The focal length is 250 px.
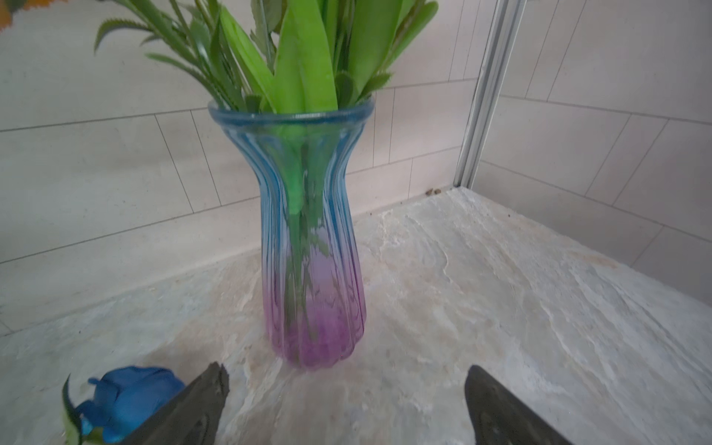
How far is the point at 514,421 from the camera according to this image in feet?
0.216

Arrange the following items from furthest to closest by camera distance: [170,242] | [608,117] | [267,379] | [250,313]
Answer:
1. [608,117]
2. [170,242]
3. [250,313]
4. [267,379]

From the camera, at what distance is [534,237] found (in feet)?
1.267

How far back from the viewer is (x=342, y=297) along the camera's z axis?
231 mm

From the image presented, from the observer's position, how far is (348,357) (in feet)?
0.805

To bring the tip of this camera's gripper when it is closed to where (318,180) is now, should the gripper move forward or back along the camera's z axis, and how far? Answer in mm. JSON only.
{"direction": "forward", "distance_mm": 73}

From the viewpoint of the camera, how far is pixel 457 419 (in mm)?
202

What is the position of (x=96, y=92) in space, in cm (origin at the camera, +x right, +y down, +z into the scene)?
(-25.9, -13.2, 25.5)

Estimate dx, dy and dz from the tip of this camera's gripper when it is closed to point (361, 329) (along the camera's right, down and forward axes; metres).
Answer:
(0.013, 0.048, 0.163)

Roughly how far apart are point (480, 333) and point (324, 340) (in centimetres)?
16.5

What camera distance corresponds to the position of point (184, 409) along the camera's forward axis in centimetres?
7.0

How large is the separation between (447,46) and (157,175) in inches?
17.95

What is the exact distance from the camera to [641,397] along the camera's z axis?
213 millimetres

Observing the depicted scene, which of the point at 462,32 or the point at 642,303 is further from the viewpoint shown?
the point at 462,32

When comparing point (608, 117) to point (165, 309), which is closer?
point (165, 309)

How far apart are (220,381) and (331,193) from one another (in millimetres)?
123

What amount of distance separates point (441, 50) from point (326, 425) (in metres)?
0.485

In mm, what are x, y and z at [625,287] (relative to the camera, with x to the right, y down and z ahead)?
(342, 67, 307)

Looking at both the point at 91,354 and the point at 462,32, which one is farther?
the point at 462,32

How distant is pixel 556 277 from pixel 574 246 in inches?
3.47

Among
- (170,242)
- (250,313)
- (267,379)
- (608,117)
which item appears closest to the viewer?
(267,379)

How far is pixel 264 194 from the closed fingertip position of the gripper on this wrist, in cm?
12.7

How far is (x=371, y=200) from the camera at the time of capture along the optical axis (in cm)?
47.8

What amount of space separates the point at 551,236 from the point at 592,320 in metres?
0.148

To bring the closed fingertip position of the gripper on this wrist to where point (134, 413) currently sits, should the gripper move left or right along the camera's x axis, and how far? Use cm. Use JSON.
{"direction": "left", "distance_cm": 15.5}

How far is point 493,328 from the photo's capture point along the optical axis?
0.266 meters

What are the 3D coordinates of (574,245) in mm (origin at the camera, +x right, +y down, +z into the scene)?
(338, 23, 370)
